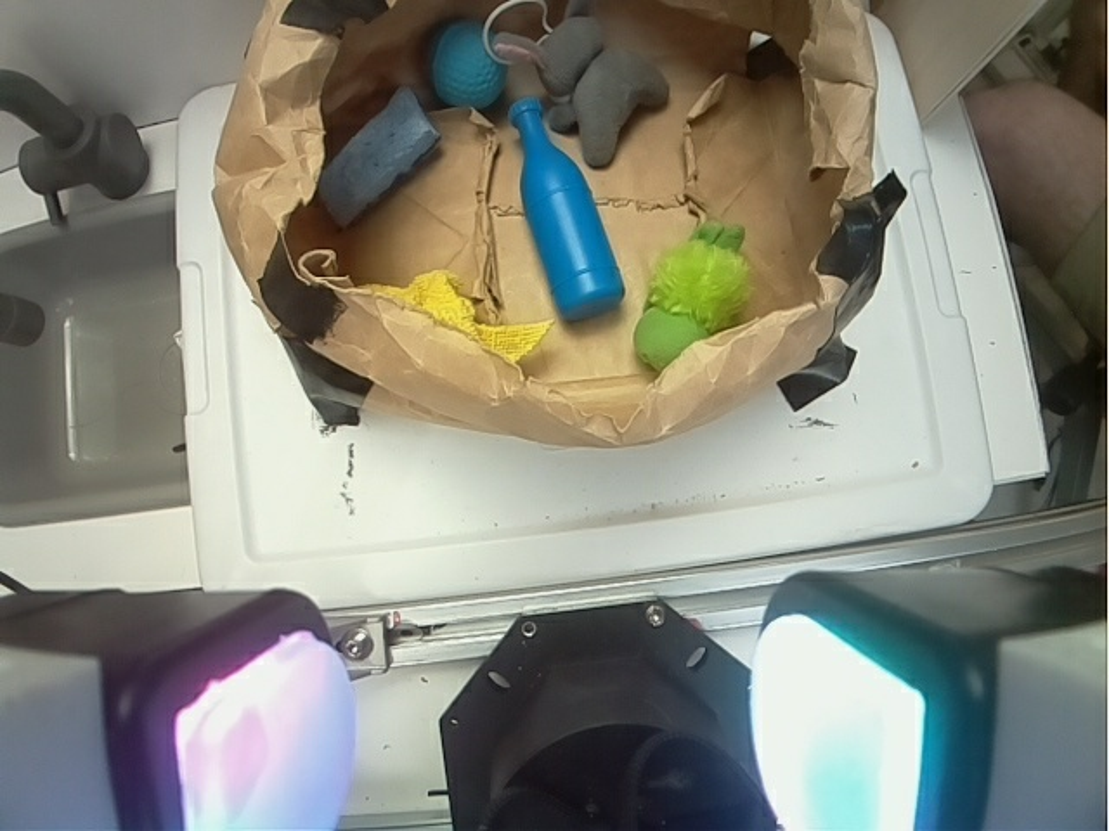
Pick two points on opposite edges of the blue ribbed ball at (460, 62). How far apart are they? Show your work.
Actual size ≈ 3.7 cm
Opposite edges: (431, 58), (506, 70)
Apparent size = √((506 - 431)² + (70 - 58)²) = 76 px
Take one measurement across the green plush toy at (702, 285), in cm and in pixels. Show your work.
Actual size ≈ 5.6 cm
Opposite edges: (636, 327), (745, 259)
Apparent size = √((745 - 636)² + (327 - 259)²) = 128 px
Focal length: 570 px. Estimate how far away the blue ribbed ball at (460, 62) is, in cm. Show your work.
Distance = focal length · actual size / apparent size = 570 · 3.7 / 76 = 27.8 cm
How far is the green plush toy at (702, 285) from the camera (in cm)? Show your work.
Distance = focal length · actual size / apparent size = 570 · 5.6 / 128 = 24.9 cm
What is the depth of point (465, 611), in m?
0.277
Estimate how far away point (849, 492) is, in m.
0.277
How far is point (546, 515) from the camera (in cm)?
28.0
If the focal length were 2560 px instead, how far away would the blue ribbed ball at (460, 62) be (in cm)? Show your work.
Distance = focal length · actual size / apparent size = 2560 · 3.7 / 76 = 124.6 cm
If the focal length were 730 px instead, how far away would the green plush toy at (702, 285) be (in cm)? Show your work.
Distance = focal length · actual size / apparent size = 730 · 5.6 / 128 = 31.9 cm
